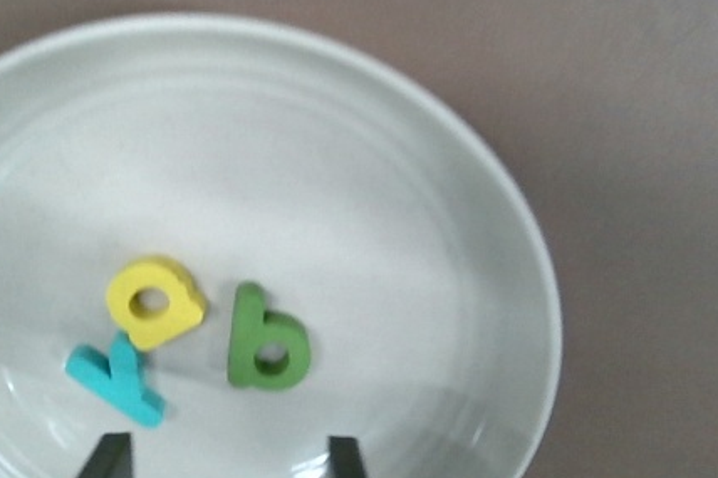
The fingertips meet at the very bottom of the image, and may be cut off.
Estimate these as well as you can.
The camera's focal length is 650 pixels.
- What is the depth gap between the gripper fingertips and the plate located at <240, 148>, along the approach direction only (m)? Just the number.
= 0.021
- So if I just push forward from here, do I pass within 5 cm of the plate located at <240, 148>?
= Nope.
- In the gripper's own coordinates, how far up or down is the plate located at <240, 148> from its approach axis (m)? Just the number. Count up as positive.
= 0.081
